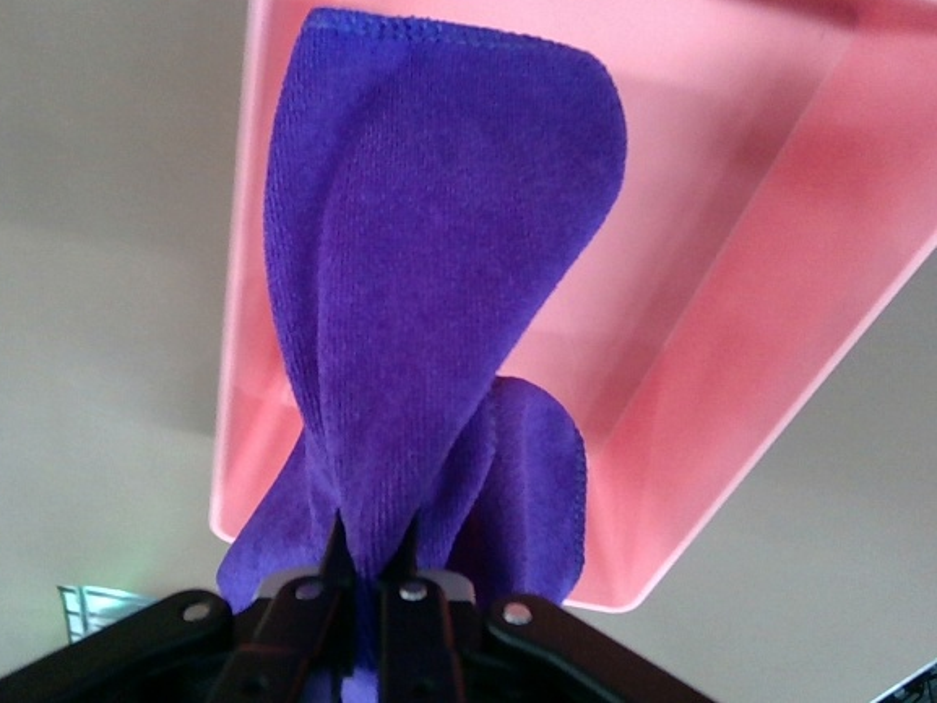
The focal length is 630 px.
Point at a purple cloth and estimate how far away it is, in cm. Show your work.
Position in the image: (447, 155)
Opposite edges: (405, 531), (465, 27)
Size in pixels = sqrt((465 - 405)^2 + (531 - 27)^2) = 508 px
Actual size: about 12.3 cm
Depth = focal length * actual size / size in pixels = 630 * 12.3 / 508 = 15.3 cm
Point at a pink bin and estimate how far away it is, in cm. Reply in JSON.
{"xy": [768, 57], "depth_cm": 27.5}
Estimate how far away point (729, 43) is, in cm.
27.2
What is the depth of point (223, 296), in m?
0.36
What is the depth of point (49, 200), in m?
0.33
